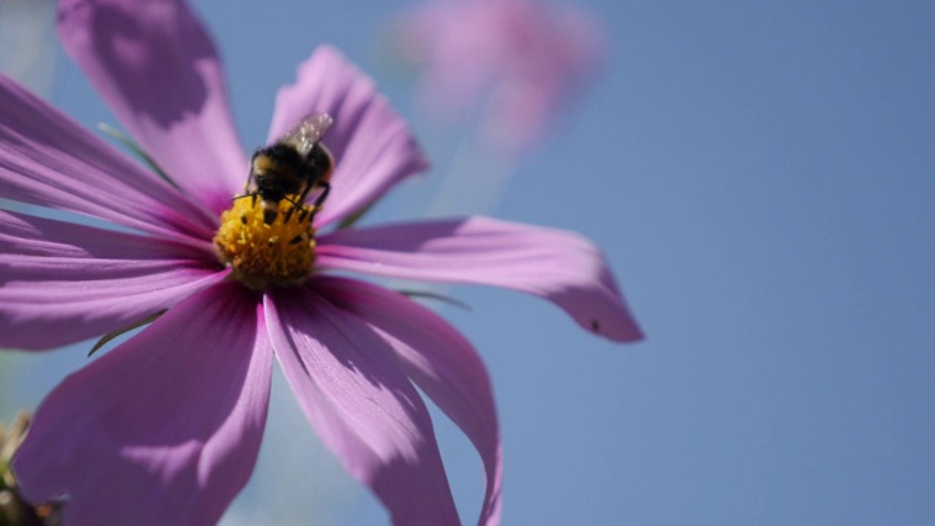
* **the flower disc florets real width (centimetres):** 1.1
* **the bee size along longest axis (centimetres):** 1.4
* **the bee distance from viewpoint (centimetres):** 18.5
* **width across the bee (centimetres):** 0.9
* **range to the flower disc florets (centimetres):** 18.1
